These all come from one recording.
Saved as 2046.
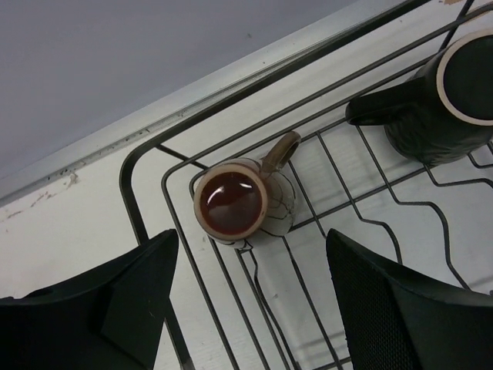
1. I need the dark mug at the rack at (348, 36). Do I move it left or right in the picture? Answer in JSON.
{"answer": "left"}
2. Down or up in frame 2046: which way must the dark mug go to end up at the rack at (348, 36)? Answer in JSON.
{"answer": "up"}
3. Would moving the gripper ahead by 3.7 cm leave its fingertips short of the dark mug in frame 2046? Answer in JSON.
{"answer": true}
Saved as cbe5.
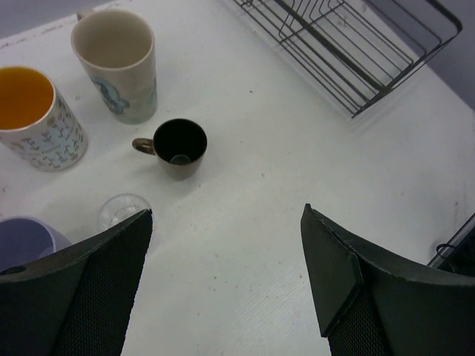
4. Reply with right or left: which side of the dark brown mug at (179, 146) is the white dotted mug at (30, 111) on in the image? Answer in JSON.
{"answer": "left"}
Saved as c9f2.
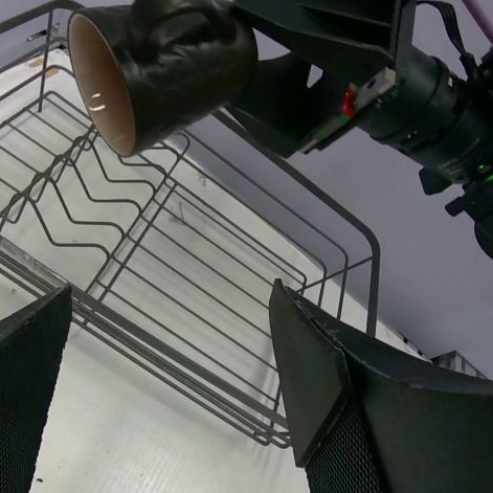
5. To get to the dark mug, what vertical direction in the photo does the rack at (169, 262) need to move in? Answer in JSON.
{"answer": "up"}
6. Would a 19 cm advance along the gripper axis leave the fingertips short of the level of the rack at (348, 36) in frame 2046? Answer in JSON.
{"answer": false}
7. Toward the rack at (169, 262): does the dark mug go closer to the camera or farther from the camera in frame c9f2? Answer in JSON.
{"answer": "farther"}
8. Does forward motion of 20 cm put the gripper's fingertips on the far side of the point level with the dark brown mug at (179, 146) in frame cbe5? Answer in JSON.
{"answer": false}
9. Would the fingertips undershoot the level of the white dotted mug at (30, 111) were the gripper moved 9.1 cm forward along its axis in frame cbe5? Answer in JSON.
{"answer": true}
